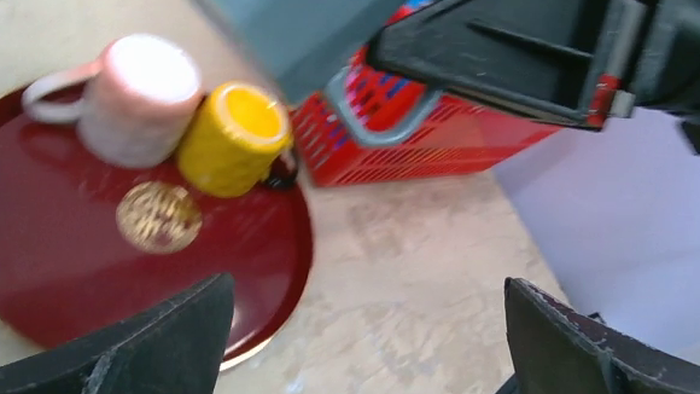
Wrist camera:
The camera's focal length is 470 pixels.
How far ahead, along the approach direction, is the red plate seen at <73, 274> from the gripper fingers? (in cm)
12.3 centimetres
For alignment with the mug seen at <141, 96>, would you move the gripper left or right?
Left
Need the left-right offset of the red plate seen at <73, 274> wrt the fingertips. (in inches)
Left: 9.5 inches
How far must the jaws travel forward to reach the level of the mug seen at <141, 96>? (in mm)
237 millimetres
